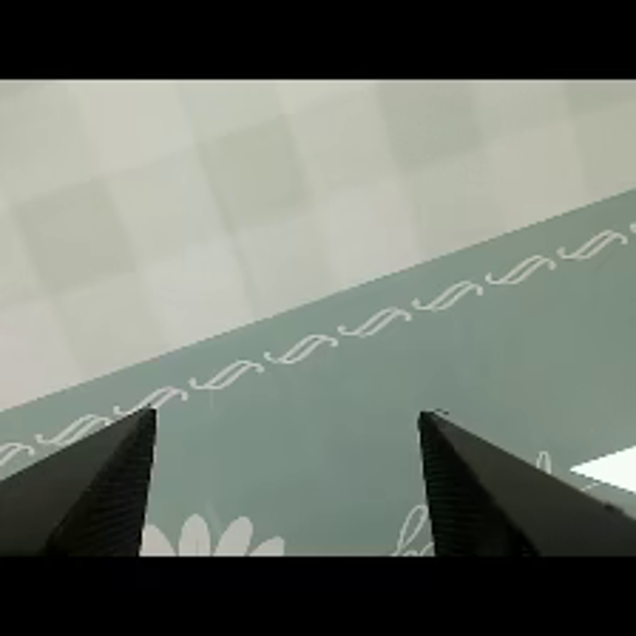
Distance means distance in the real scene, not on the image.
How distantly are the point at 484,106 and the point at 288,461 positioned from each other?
0.177 m

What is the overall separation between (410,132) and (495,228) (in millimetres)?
57

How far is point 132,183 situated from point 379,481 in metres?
0.172

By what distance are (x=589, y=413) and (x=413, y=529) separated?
0.332 feet

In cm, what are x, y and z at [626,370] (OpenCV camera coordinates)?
(15.7, 2.0, 32.5)

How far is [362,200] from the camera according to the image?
290mm

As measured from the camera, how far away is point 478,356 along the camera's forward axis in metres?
0.313

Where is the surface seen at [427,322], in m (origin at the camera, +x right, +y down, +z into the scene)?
(0.059, -0.003, 0.306)

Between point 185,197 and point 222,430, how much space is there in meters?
0.102

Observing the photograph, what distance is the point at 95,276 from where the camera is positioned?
0.924ft

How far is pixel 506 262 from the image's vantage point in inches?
12.02

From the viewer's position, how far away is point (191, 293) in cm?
28.9

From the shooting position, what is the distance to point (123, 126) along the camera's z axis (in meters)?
0.270

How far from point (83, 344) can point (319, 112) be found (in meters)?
0.138

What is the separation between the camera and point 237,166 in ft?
0.918

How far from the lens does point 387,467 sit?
317 millimetres

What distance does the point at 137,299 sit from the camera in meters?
0.286

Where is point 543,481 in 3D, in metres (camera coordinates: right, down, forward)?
(0.033, 0.020, 0.091)
